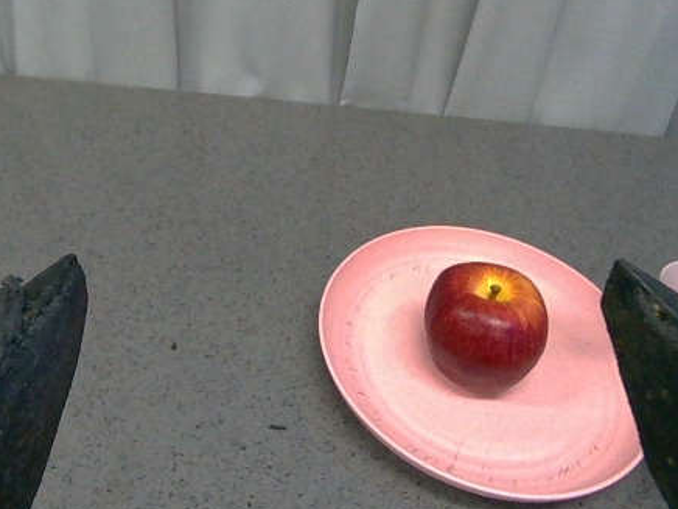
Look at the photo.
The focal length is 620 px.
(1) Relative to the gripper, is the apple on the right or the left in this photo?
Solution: Right.
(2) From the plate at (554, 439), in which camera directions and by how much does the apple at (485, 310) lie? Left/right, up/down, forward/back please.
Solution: Left by 47 mm / up by 85 mm / back by 7 mm.
